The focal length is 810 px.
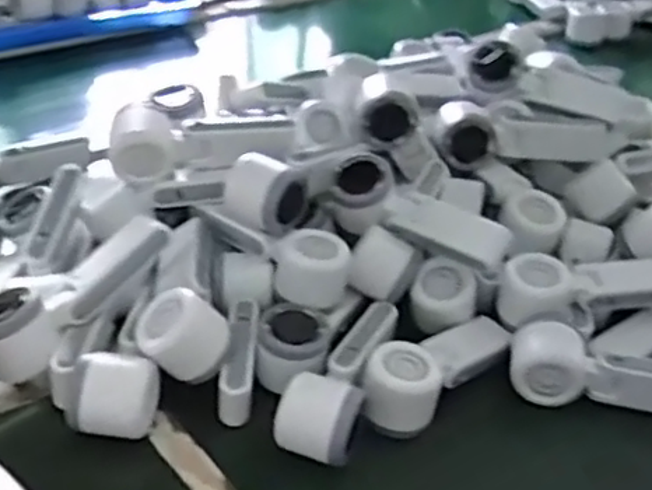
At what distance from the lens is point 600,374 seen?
2.162 ft

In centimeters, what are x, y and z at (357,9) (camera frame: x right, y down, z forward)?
(7.4, -55.3, 190.8)

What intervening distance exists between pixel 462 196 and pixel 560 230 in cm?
10.2

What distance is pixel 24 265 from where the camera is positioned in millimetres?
682

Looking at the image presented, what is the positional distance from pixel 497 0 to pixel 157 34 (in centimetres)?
70.2

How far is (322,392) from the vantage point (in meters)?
0.579

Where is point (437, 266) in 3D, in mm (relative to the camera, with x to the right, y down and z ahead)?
(97, 19, 708)

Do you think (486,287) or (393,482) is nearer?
(393,482)

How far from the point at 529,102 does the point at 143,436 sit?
516 millimetres

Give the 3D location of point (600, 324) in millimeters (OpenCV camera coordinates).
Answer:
(249, 72, 734)

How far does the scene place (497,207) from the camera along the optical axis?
777 mm

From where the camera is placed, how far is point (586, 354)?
2.189ft

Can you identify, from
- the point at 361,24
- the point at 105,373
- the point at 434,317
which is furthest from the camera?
the point at 361,24

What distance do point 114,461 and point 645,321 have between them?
19.00 inches

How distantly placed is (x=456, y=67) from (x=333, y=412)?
50.5 cm

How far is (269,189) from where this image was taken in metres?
0.665

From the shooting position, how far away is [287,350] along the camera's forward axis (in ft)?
2.053

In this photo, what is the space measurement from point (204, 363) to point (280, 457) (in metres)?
0.089

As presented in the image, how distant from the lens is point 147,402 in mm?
591

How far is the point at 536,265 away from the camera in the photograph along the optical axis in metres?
0.689

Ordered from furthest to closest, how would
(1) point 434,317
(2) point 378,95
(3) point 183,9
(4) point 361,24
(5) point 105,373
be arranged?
(4) point 361,24 > (3) point 183,9 > (2) point 378,95 > (1) point 434,317 > (5) point 105,373

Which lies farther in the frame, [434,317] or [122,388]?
[434,317]

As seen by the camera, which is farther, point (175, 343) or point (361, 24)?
point (361, 24)
